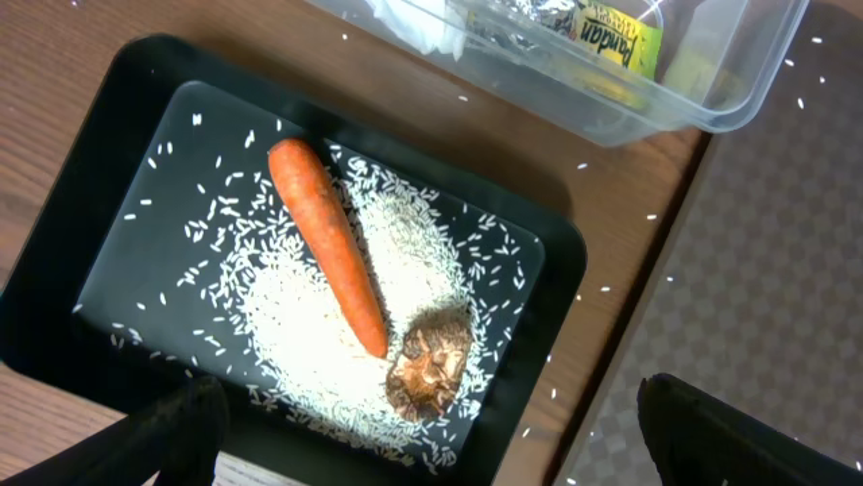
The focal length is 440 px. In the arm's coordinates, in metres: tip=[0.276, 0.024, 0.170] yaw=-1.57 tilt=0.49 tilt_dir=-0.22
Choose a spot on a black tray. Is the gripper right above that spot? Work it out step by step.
Black tray: pixel (55, 346)
Going straight down, the gripper lands at: (400, 303)
Gap right in the picture ~ -0.193 m
Gap up in the picture ~ -0.022 m
Picture right, in the arm's axes = (cos(yaw), sin(yaw)) = (cos(-1.57), sin(-1.57)) = (0.001, -1.000)
Picture up, in the arm's axes = (-sin(yaw), cos(yaw)) = (1.000, 0.001)
Move = gap right * picture right + gap up * picture up = -0.193 * (0.001, -1.000) + (-0.022) * (1.000, 0.001) = (-0.022, 0.193) m
Target = tip + move = (0.276, 0.024) + (-0.022, 0.193) = (0.254, 0.217) m
Distance to move = sqrt((-0.022)**2 + 0.193**2) = 0.194 m
Lined up (within 0.02 m)? 0.194 >= 0.02, so no
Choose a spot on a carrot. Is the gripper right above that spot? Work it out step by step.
Carrot: pixel (298, 173)
Going straight down, the gripper lands at: (400, 303)
Gap right in the picture ~ -0.057 m
Gap up in the picture ~ 0.074 m
Picture right, in the arm's axes = (cos(yaw), sin(yaw)) = (cos(-1.57), sin(-1.57)) = (0.001, -1.000)
Picture up, in the arm's axes = (-sin(yaw), cos(yaw)) = (1.000, 0.001)
Move = gap right * picture right + gap up * picture up = -0.057 * (0.001, -1.000) + 0.074 * (1.000, 0.001) = (0.074, 0.057) m
Target = tip + move = (0.276, 0.024) + (0.074, 0.057) = (0.350, 0.081) m
Distance to move = sqrt(0.074**2 + 0.057**2) = 0.093 m
Lined up (within 0.02 m)? 0.093 >= 0.02, so no
